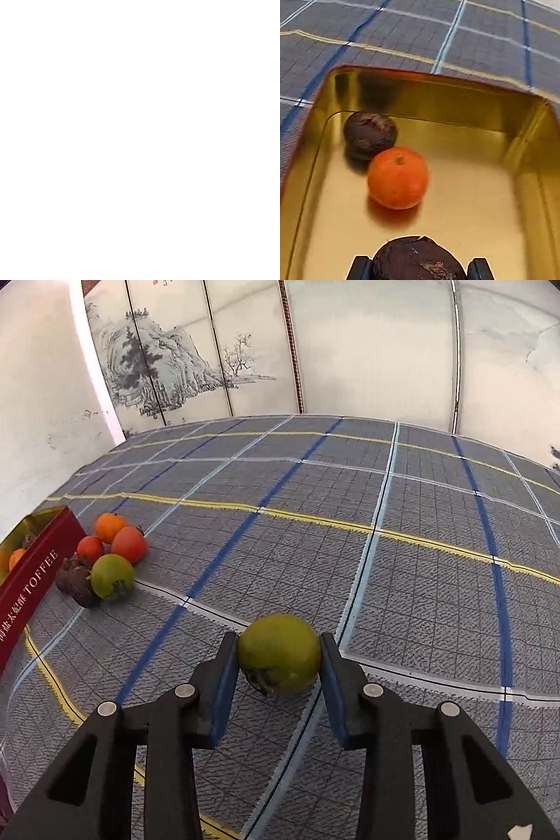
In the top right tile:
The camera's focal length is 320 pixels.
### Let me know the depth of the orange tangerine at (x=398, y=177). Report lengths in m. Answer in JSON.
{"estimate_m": 0.195}

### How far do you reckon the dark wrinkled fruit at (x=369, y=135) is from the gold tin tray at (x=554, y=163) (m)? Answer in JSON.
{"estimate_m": 0.136}

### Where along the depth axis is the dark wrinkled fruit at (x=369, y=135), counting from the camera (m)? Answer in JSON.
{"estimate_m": 0.219}

